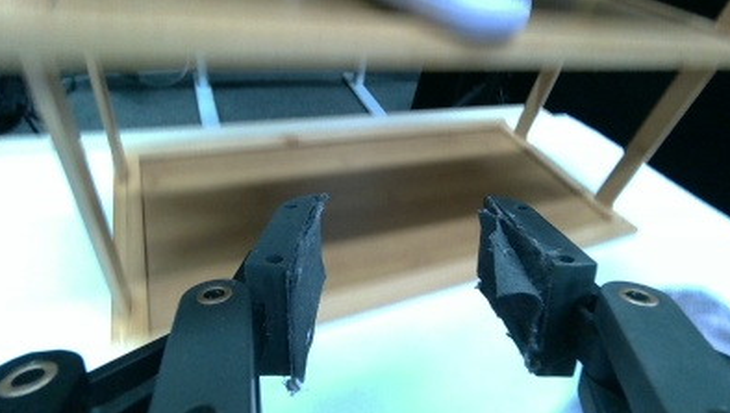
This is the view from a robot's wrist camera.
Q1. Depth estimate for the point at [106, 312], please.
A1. 25.4 cm.

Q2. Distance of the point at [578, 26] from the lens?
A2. 22.4 cm.

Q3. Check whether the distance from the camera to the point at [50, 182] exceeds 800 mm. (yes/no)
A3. No.

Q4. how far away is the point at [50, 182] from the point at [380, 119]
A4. 34.1 cm.

